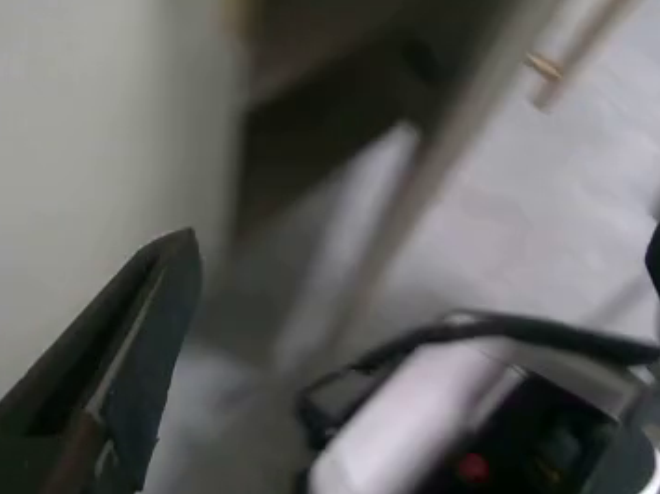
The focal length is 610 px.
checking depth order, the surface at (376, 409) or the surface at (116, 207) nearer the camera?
surface at (116, 207)
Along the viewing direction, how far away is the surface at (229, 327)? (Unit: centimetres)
83.9
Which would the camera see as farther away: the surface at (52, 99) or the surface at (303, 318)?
surface at (303, 318)
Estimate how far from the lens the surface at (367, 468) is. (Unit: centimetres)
56.2
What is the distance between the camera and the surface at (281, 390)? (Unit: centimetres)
84.3
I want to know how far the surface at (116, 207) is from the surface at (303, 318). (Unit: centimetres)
47.5
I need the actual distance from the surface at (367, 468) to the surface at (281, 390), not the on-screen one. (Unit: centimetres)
29.9
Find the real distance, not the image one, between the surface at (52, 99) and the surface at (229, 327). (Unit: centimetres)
55.9
